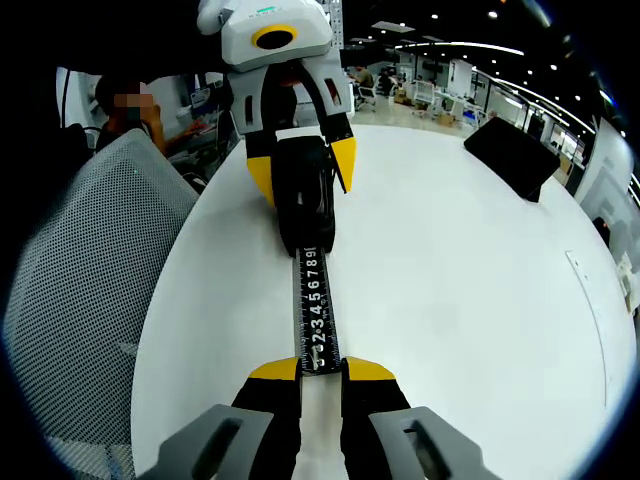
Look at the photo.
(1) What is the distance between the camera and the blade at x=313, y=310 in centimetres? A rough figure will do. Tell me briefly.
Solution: About 14 centimetres.
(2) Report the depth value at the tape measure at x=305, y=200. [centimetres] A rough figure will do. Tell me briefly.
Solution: 15 centimetres.
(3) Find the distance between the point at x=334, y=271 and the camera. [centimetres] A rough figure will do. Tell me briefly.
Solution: It's roughly 18 centimetres from the lens.
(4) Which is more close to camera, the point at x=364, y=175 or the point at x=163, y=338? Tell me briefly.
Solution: The point at x=163, y=338 is nearer.
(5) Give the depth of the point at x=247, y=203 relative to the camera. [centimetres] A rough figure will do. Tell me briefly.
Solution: Around 25 centimetres.
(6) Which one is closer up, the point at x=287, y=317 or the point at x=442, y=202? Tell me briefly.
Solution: The point at x=287, y=317 is nearer the lens.
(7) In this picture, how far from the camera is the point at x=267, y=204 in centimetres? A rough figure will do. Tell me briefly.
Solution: 24 centimetres.
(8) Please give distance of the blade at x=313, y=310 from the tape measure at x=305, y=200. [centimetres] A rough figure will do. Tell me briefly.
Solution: It comes to 8 centimetres.
